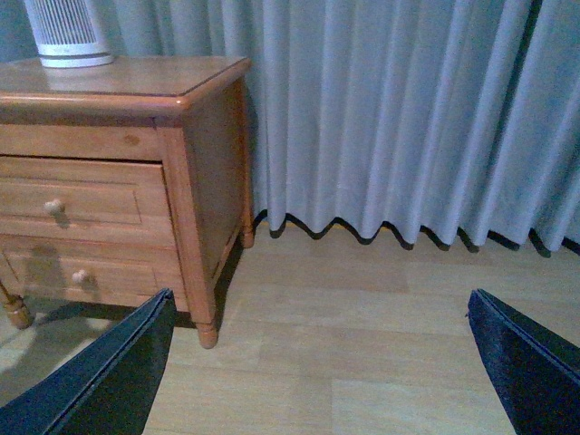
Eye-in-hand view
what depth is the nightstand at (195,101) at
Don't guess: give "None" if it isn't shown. About 47.2 cm from the camera.
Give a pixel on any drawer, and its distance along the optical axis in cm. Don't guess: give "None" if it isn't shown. (91,202), 55.5 cm
